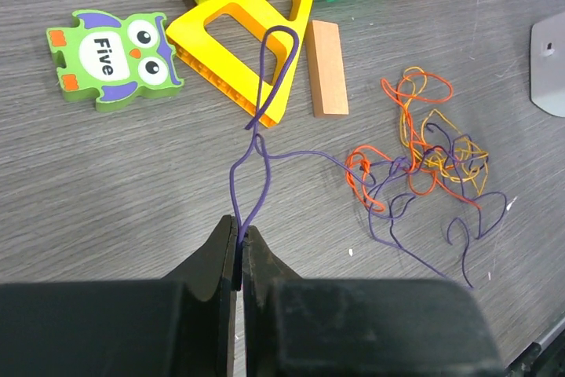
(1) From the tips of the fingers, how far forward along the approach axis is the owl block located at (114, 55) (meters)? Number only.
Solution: 0.104
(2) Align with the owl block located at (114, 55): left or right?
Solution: left
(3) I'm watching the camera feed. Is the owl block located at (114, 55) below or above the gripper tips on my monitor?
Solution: above
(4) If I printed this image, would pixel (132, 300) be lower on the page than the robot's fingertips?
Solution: yes
